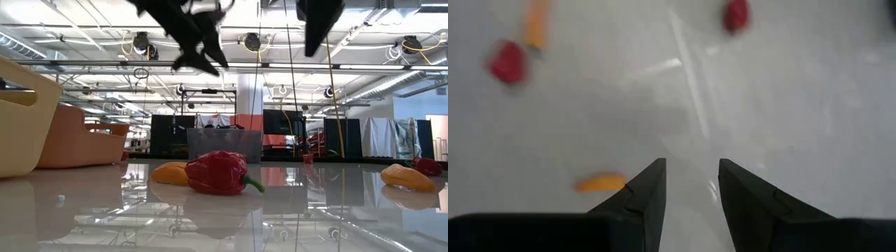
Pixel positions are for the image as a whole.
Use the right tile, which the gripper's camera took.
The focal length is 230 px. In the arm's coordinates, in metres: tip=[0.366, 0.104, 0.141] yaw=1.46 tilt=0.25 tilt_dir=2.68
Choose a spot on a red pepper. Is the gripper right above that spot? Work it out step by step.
Red pepper: pixel (508, 62)
Spot straight below the gripper: (670, 127)
Gap right in the image ≈ -0.149 m
Gap up in the image ≈ 0.064 m
Image right, in the arm's axes = (cos(yaw), sin(yaw)) = (cos(1.46), sin(1.46)) = (0.111, 0.994)
Image up, in the arm's axes = (-sin(yaw), cos(yaw)) = (-0.994, 0.111)
Move = gap right × image right + gap up × image up = -0.149 × (0.111, 0.994) + 0.064 × (-0.994, 0.111) = (-0.080, -0.141) m
Goal = tip + move = (0.366, 0.104) + (-0.080, -0.141) = (0.286, -0.037) m
Length of the move = √((-0.080)² + (-0.141)²) = 0.162 m
Lined up (within 0.02 m)? 0.162 ≥ 0.02, so no
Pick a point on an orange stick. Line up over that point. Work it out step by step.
Orange stick: pixel (601, 183)
Spot straight below the gripper: (670, 127)
Gap right in the image ≈ -0.073 m
Gap up in the image ≈ -0.055 m
Image right, in the arm's axes = (cos(yaw), sin(yaw)) = (cos(1.46), sin(1.46)) = (0.111, 0.994)
Image up, in the arm's axes = (-sin(yaw), cos(yaw)) = (-0.994, 0.111)
Move = gap right × image right + gap up × image up = -0.073 × (0.111, 0.994) + (-0.055) × (-0.994, 0.111) = (0.047, -0.079) m
Goal = tip + move = (0.366, 0.104) + (0.047, -0.079) = (0.413, 0.025) m
Length of the move = √(0.047² + (-0.079)²) = 0.092 m
Lined up before moving (within 0.02 m)? 0.092 ≥ 0.02, so no
